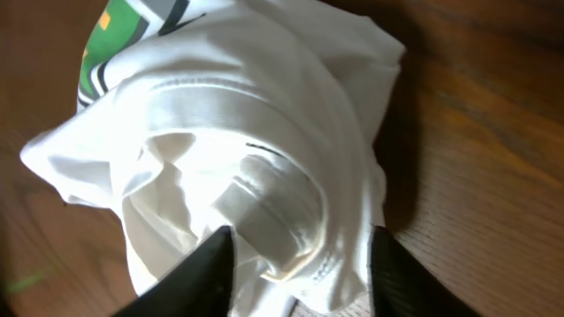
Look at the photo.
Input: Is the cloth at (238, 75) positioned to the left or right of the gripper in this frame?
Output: For the cloth at (238, 75), it's left.
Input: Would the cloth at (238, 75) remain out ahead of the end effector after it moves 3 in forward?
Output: No.
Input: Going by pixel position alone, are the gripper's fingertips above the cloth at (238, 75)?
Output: No.
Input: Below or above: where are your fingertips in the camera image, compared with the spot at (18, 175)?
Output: In the camera image, the fingertips are below the spot at (18, 175).
